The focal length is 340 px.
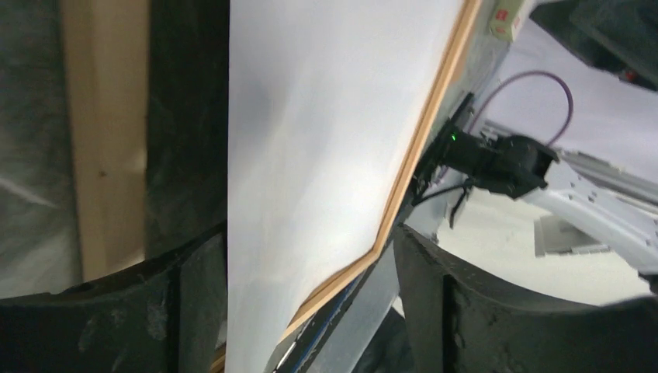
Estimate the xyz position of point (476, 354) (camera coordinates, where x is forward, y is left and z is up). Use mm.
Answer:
(67, -30, -34)

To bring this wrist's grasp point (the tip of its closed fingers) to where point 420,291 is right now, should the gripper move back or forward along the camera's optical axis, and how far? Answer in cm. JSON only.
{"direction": "back", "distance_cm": 4.3}

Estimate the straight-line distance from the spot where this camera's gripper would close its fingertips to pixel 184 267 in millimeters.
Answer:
66

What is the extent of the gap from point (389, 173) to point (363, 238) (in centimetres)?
8.6

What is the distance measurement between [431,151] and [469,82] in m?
0.130

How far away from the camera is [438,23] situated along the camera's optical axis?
0.308 m

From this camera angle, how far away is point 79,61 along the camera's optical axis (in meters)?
0.097

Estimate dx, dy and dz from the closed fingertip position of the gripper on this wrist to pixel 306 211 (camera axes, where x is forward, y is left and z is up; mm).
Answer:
(121, 12, -1)

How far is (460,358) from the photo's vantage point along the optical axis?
0.075m

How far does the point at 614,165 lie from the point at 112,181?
0.921m

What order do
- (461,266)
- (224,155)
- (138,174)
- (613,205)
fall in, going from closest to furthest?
1. (461,266)
2. (138,174)
3. (224,155)
4. (613,205)

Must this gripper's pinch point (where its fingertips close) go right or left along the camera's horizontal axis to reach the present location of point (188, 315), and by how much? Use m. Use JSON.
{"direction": "left", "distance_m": 0.035}

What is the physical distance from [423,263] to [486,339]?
41 mm

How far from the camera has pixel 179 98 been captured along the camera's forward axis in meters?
0.141

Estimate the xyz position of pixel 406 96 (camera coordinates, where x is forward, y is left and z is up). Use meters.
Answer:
(0.324, -0.076, 0.089)

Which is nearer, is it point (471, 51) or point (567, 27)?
point (567, 27)

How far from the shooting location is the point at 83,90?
0.100m

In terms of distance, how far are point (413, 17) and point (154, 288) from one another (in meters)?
0.272

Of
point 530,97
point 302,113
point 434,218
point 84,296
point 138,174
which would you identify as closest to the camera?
point 84,296

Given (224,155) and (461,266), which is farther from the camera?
(224,155)

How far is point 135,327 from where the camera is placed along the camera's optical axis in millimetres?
71

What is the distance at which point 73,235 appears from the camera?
0.424ft

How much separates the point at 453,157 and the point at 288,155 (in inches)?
15.37

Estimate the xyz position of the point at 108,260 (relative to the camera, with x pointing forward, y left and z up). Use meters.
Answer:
(0.121, 0.081, -0.026)

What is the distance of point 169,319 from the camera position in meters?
0.086

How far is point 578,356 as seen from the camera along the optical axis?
0.147ft

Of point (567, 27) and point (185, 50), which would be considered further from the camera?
point (567, 27)
